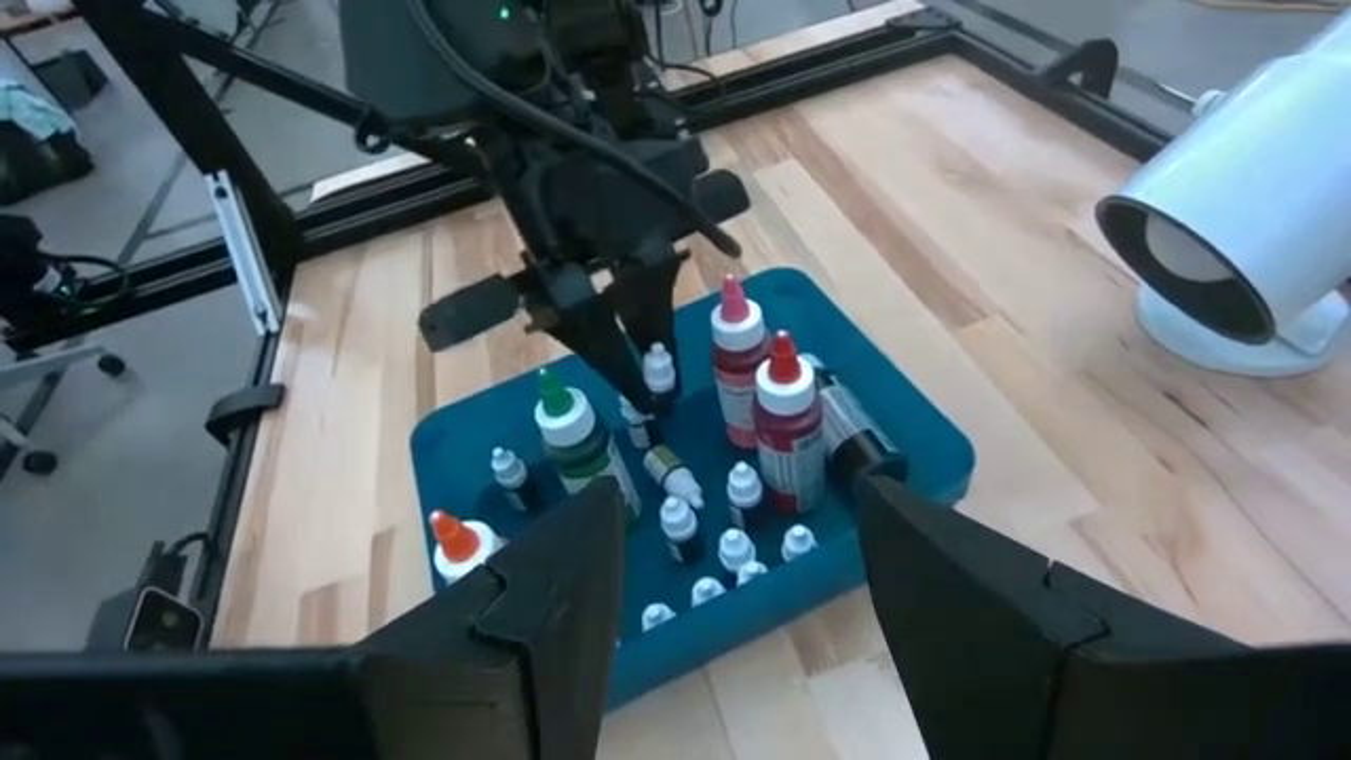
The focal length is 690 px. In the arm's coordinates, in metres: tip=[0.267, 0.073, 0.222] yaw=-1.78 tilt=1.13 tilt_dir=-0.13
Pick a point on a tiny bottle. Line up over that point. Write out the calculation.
Tiny bottle: at (678, 516)
Spot straight below the gripper: below the picture
Gap right in the picture: about -0.046 m
Gap up in the picture: about 0.131 m
Picture right, in the arm's axes = (cos(yaw), sin(yaw)) = (cos(-1.78), sin(-1.78)) = (-0.208, -0.978)
Picture up, in the arm's axes = (-sin(yaw), cos(yaw)) = (0.978, -0.208)
Move = gap right * picture right + gap up * picture up = -0.046 * (-0.208, -0.978) + 0.131 * (0.978, -0.208) = (0.138, 0.018) m
Goal = tip + move = (0.267, 0.073) + (0.138, 0.018) = (0.405, 0.091) m
Length of the move = sqrt(0.138^2 + 0.018^2) = 0.139 m
Already lined up (within 0.02 m)? 0.139 >= 0.02, so no
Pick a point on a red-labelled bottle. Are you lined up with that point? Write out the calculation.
Red-labelled bottle: at (739, 317)
Spot straight below the gripper: below the picture
Gap right in the picture: about -0.003 m
Gap up in the picture: about 0.204 m
Picture right, in the arm's axes = (cos(yaw), sin(yaw)) = (cos(-1.78), sin(-1.78)) = (-0.208, -0.978)
Picture up, in the arm's axes = (-sin(yaw), cos(yaw)) = (0.978, -0.208)
Move = gap right * picture right + gap up * picture up = -0.003 * (-0.208, -0.978) + 0.204 * (0.978, -0.208) = (0.200, -0.039) m
Goal = tip + move = (0.267, 0.073) + (0.200, -0.039) = (0.467, 0.034) m
Length of the move = sqrt(0.200^2 + (-0.039)^2) = 0.204 m
Lined up (within 0.02 m)? 0.204 >= 0.02, so no
